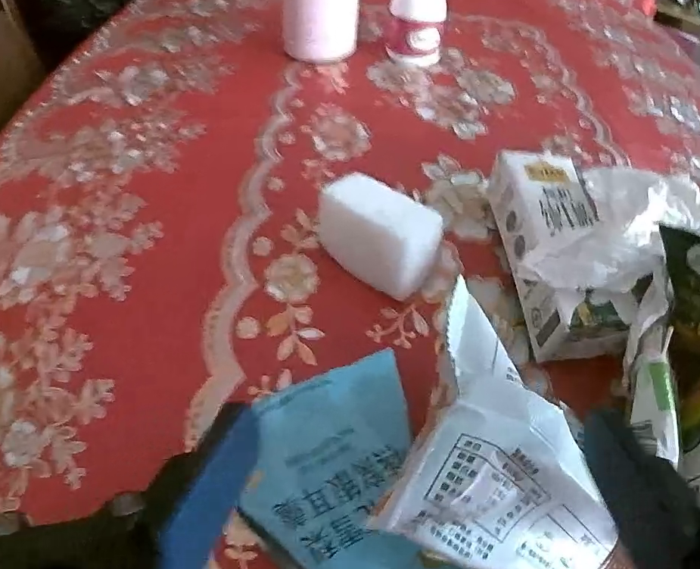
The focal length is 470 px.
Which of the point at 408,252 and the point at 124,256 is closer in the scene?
the point at 408,252

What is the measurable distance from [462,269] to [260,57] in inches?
11.49

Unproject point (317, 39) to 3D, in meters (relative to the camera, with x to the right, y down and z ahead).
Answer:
(-0.034, -0.211, 0.366)

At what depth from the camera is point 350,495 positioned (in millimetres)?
155

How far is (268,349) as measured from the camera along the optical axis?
216mm

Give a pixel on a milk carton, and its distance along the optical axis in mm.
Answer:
(543,214), 213 mm

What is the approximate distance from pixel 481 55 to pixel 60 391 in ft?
1.429

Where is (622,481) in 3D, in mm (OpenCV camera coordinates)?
(54, 40, 76)

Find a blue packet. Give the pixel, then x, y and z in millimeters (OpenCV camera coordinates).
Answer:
[336,510], at (-7, 79, 152)

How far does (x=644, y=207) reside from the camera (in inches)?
7.08

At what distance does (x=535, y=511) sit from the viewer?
4.75 inches

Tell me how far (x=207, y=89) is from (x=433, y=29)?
19.8cm

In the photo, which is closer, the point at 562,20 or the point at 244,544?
the point at 244,544

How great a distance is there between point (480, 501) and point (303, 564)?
0.243 feet

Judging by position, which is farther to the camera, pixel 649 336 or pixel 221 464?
pixel 649 336

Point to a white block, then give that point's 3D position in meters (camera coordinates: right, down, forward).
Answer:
(381, 232), at (0.014, -0.023, 0.207)

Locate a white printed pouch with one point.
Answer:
(502, 479)

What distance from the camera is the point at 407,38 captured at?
362 millimetres

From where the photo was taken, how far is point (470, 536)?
115mm

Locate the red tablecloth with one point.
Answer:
(139, 220)

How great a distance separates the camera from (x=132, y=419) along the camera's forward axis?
0.194 metres

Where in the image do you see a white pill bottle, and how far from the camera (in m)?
(418, 9), 0.341 m

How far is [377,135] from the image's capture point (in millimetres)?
314
